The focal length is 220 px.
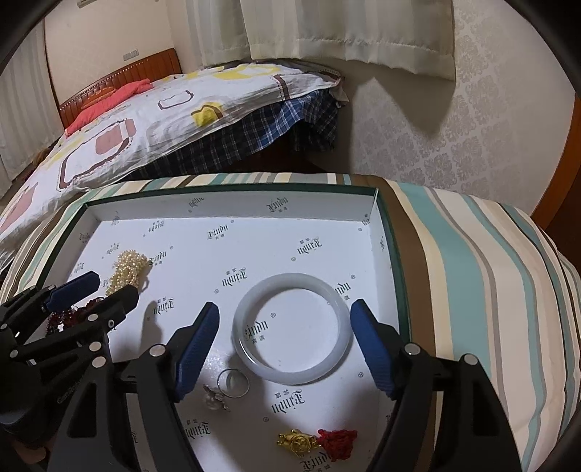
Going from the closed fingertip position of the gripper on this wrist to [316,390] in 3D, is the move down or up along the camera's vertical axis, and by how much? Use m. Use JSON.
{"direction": "down", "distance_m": 0.043}

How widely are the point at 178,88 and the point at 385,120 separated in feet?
2.426

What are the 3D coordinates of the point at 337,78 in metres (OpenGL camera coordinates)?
(0.179, 0.565, -0.559)

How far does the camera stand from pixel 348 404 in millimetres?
99

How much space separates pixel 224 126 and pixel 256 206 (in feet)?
1.464

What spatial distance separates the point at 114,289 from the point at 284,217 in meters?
0.157

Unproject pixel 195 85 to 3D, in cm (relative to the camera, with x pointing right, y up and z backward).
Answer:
(-30.4, 56.7, -56.9)

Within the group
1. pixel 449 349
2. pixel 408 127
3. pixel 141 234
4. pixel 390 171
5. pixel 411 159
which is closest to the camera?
pixel 449 349

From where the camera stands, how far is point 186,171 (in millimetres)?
538

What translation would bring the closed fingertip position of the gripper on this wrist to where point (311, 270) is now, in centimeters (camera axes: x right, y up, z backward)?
(1.8, 2.2, -2.5)

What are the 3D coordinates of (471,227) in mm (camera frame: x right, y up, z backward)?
(211, 24, -181)

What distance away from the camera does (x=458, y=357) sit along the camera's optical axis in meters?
0.101

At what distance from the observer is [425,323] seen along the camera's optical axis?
0.120 meters

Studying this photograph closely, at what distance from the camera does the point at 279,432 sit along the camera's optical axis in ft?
0.301

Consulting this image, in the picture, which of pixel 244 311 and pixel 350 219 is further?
pixel 350 219

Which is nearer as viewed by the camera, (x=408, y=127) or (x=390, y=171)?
(x=408, y=127)

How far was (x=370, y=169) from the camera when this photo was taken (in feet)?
2.478

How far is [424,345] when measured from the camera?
112 millimetres

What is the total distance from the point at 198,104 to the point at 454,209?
24.57 inches

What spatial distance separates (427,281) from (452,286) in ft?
0.081

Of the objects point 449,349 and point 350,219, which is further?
point 350,219

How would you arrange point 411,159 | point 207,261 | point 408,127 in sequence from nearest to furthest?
point 207,261
point 408,127
point 411,159

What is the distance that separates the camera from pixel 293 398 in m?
0.104

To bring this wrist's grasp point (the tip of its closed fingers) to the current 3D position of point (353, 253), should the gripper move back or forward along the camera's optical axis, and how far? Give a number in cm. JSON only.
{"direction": "forward", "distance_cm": 2.9}

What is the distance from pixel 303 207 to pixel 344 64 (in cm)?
70.1

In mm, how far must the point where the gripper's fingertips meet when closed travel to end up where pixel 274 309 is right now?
12

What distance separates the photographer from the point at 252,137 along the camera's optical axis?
0.588m
